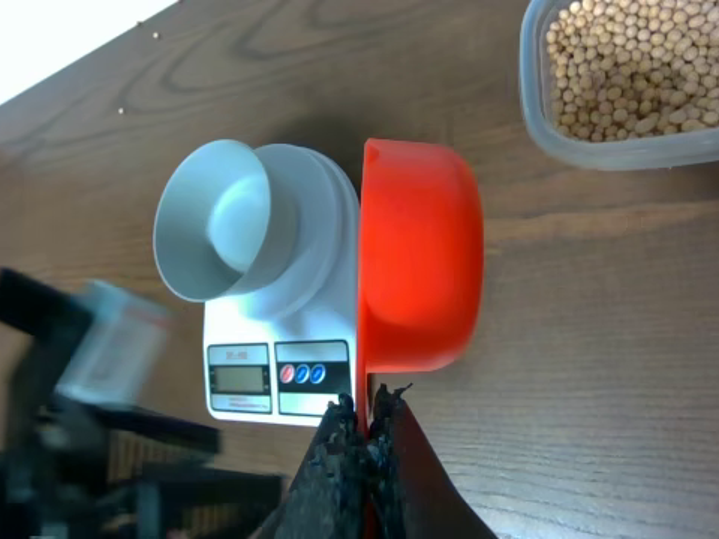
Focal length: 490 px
Question: Please tell me the depth of the surface at <608, 406> as seen from the camera. Tell me briefly.
Answer: The camera is 277 mm from the surface at <608, 406>.

Question: Tell me the distance from the camera to the surface at <279, 51>. Tell me briefly.
Answer: Maybe 458 mm.

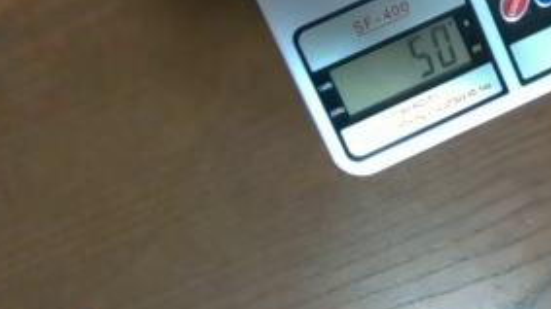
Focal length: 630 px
Question: Please tell me the depth of the surface at <146, 282> as seen from the camera. Tell me briefly.
Answer: The camera is 271 mm from the surface at <146, 282>.

Question: Tell me the distance from the camera to the surface at <141, 304>. Tell me briefly.
Answer: Maybe 272 mm.

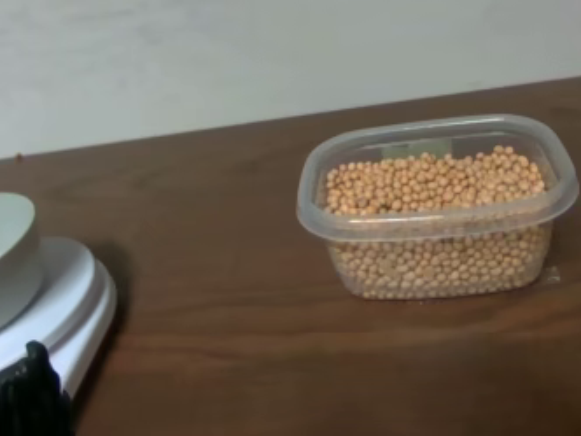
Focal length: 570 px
Question: Please tell me the depth of the surface at <331, 233> as seen from the camera. Tell me briefly.
Answer: The camera is 309 mm from the surface at <331, 233>.

Question: Tell me the distance from the camera to the surface at <289, 35>. Tell me briefly.
Answer: Maybe 574 mm.

